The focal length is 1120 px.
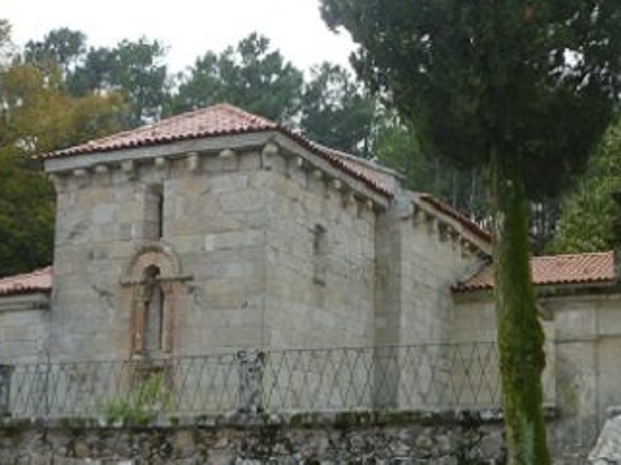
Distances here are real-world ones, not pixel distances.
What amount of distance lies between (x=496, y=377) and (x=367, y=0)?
10.1 m

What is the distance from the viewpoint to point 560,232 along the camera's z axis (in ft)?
109

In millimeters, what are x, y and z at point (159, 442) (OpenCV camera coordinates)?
(-1773, 2477, 13110)

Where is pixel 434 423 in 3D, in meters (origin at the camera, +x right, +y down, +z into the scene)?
(1.31, 2.01, 11.58)

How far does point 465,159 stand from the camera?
10.6 m

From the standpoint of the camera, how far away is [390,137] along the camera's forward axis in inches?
1817

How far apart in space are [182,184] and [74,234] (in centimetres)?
243

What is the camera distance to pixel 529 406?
10098mm

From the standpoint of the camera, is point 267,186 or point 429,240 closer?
point 267,186

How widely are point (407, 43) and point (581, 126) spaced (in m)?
1.85

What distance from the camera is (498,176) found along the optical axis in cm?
1044

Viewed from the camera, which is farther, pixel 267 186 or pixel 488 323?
pixel 488 323

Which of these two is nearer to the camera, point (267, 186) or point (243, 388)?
point (243, 388)

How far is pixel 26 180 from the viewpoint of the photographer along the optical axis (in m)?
34.5

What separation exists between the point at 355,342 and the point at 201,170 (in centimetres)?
461

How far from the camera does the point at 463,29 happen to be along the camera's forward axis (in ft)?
32.8

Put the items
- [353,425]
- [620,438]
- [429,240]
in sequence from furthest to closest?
[429,240] > [353,425] > [620,438]

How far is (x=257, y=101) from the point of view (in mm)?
47315

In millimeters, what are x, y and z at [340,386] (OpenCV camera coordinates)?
(547, 2781, 19957)

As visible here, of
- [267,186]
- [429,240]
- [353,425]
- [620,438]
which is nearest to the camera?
[620,438]

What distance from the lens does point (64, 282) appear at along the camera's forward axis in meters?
20.7

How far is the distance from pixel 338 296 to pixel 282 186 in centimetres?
277

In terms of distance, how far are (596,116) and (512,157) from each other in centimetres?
99
